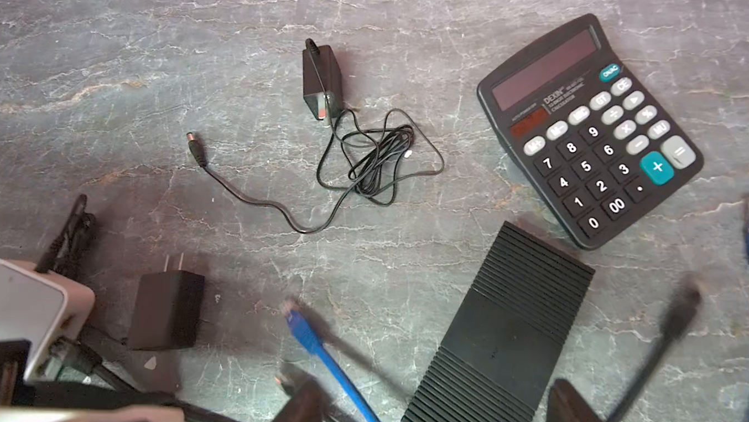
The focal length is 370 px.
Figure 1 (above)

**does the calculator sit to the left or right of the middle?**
right

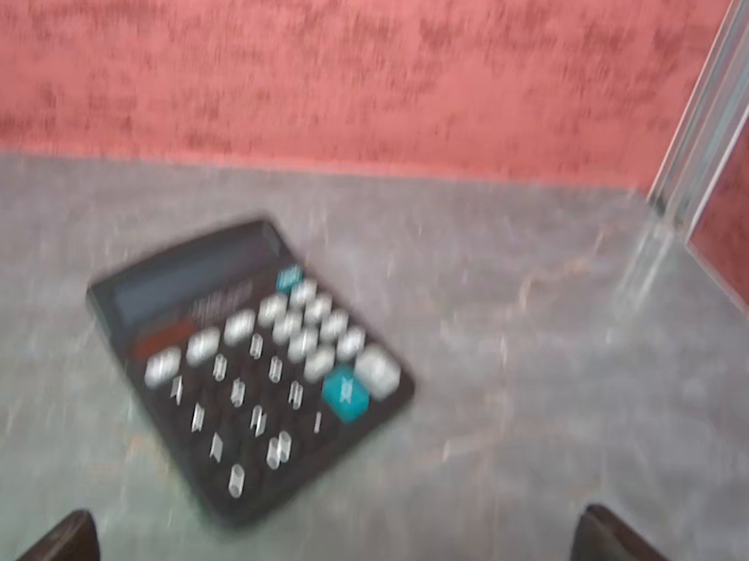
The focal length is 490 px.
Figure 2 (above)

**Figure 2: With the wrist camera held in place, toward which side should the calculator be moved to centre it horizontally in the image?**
right

